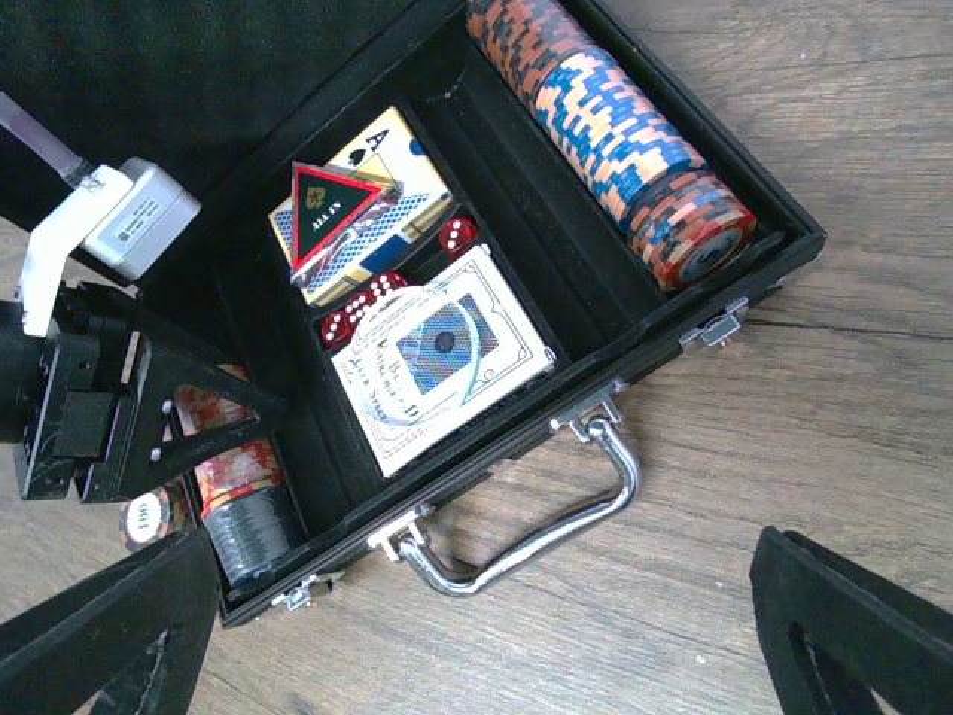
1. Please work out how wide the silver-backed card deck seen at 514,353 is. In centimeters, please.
about 9 centimeters
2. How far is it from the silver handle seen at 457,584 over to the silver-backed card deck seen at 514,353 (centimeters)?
about 10 centimeters
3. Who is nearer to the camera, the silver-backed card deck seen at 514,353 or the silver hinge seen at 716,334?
the silver hinge
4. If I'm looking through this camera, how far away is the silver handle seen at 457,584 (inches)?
about 10 inches
